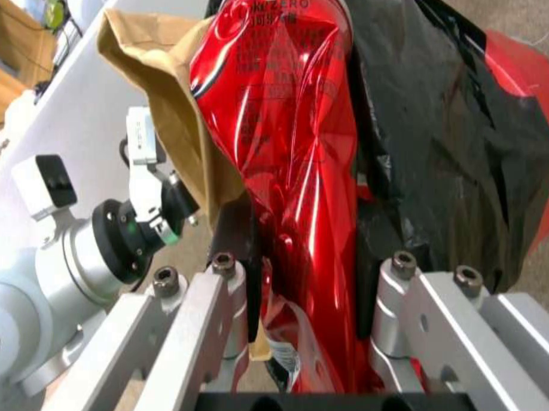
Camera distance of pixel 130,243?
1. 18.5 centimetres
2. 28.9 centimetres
2.

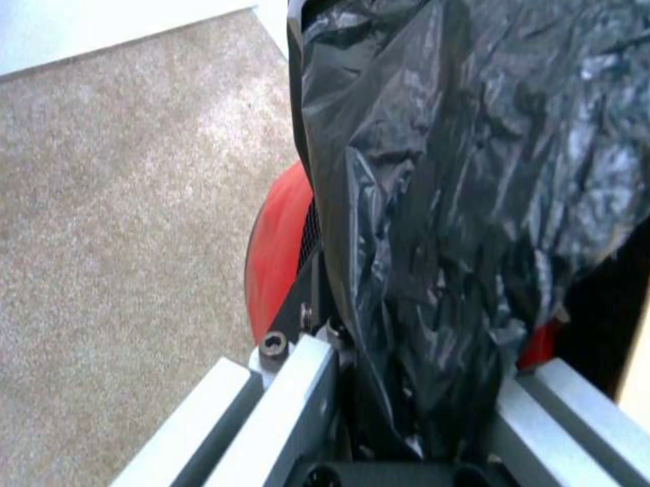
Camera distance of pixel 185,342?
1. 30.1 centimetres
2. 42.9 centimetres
2.

